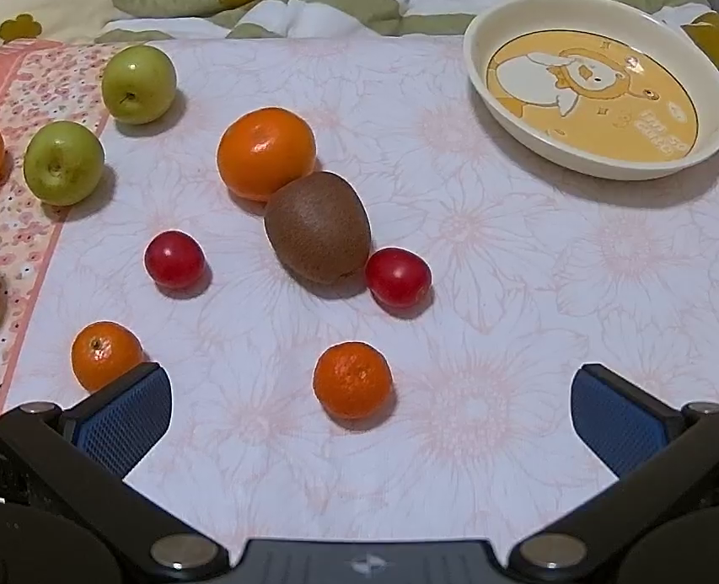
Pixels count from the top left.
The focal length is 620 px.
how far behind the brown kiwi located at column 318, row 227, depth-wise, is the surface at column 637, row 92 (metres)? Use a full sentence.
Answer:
Taking the brown kiwi located at column 318, row 227 as the reference, the surface at column 637, row 92 is farther away by 0.106 m.
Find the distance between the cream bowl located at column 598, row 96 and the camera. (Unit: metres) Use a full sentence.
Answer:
Measured from the camera, the cream bowl located at column 598, row 96 is 0.423 m away.
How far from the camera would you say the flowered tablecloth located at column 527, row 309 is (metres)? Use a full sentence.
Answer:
The camera sees the flowered tablecloth located at column 527, row 309 at a depth of 0.334 m.
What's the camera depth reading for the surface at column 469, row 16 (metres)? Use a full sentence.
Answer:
The depth of the surface at column 469, row 16 is 0.799 m.
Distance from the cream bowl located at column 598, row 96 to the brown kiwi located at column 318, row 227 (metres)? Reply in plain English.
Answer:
Straight-line distance, the brown kiwi located at column 318, row 227 to the cream bowl located at column 598, row 96: 0.247 m.
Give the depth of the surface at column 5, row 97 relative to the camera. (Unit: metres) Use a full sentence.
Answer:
The surface at column 5, row 97 sits 0.439 m from the camera.
